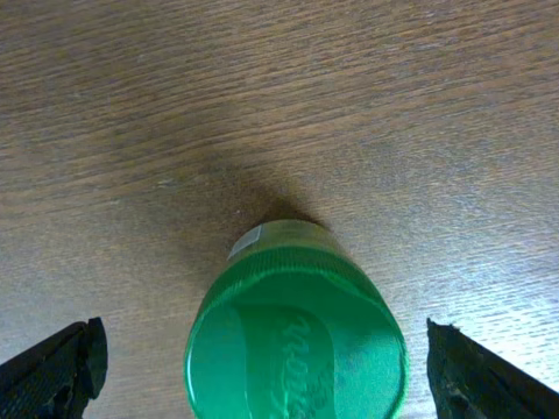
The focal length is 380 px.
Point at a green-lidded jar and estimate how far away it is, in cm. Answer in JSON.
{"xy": [297, 354], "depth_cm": 10.5}
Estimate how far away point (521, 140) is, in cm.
17.7
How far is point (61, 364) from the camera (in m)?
0.080
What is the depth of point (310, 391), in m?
0.106
